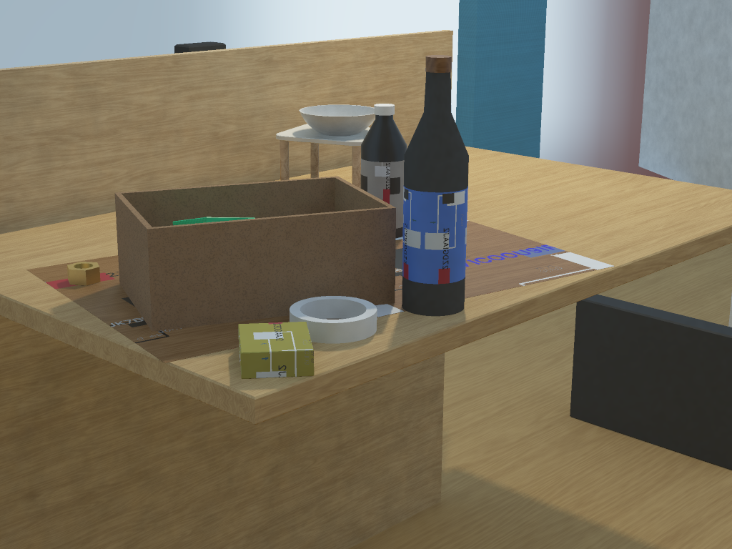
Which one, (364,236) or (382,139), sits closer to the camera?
(364,236)

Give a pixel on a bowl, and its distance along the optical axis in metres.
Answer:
(338,123), 1.962 metres

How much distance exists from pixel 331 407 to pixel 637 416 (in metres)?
1.040

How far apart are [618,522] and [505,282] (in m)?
1.333

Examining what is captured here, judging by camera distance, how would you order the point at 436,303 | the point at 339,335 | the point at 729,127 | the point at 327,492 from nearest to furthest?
the point at 339,335
the point at 436,303
the point at 327,492
the point at 729,127

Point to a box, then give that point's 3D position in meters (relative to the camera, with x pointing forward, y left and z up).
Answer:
(275,350), at (1.201, 0.092, -0.078)

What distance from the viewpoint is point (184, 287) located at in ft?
4.403

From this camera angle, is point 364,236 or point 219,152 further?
point 219,152

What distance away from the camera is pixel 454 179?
136.0 centimetres

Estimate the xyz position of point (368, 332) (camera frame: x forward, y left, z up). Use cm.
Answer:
(132.5, -0.3, -6.5)

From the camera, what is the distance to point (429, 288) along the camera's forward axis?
4.565 feet

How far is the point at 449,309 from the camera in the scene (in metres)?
1.403

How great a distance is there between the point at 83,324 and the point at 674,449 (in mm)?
2060

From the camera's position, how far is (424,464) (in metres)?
2.702

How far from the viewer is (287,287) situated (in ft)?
4.559

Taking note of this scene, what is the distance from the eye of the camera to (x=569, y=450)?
10.011 ft

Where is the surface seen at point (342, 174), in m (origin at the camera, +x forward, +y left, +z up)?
(2.207, 0.043, 0.188)

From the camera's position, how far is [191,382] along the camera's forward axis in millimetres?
1224

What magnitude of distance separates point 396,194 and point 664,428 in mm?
1594
